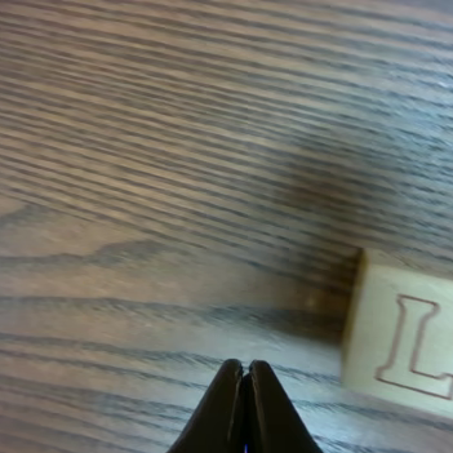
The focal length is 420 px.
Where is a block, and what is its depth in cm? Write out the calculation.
Pixel: (430, 322)
Edges: (405, 404), (441, 274)
Span in pixels = √((441 − 405)² + (404 − 274)²) = 135 px
Real span ≈ 3.0 cm
Distance from the camera = focal length × real span / span in pixels = 420 × 3.0 / 135 = 9.3 cm
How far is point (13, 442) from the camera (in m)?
0.15
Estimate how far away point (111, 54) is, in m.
0.13
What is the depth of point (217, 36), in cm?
12.5
